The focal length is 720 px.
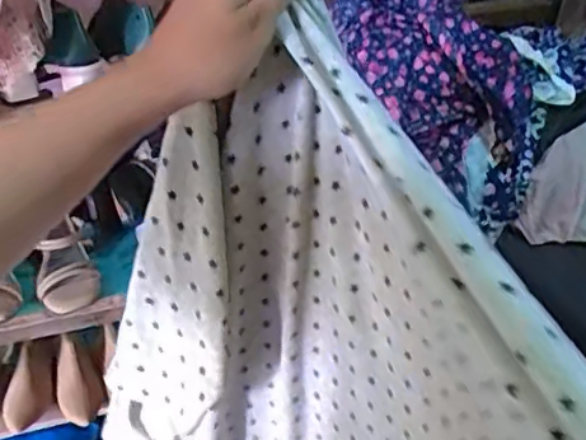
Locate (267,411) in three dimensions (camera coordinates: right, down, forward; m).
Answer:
(-0.022, 0.168, 0.633)

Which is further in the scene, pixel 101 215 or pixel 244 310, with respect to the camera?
pixel 101 215

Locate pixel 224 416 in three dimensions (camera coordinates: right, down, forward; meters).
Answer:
(-0.060, 0.171, 0.630)

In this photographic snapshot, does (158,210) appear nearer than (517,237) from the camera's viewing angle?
Yes

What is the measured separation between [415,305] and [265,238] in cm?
14.4

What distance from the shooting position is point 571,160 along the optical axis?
844 mm

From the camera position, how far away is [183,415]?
21.70 inches

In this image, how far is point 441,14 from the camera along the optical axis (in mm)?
865

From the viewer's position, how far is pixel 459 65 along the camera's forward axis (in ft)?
2.721

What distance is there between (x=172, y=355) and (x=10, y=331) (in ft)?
1.833

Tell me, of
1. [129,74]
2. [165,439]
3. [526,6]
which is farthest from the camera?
[526,6]

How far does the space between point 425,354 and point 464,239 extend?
14.4cm

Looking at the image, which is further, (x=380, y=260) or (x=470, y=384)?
(x=380, y=260)

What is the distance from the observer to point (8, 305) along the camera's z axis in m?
1.006

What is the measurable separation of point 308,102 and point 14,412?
3.563 ft

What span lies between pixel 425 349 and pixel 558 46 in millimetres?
674

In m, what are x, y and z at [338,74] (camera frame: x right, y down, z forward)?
(0.025, -0.080, 0.394)

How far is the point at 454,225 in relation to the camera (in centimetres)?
32.2

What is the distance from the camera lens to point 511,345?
0.960 feet

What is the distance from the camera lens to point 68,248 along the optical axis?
1.071 meters

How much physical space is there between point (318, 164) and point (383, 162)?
122 mm

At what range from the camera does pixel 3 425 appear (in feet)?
4.270

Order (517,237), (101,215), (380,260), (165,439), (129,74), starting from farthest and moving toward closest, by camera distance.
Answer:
(101,215)
(517,237)
(165,439)
(380,260)
(129,74)
